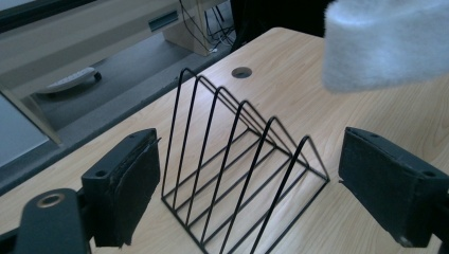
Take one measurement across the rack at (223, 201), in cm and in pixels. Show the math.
Real size ≈ 24.7 cm
Opposite edges: (168, 143), (299, 218)
Size in pixels = √((299 − 168)² + (218 − 143)²) = 151 px
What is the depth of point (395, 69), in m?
0.215
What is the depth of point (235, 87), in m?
0.510
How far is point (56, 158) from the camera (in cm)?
122.2
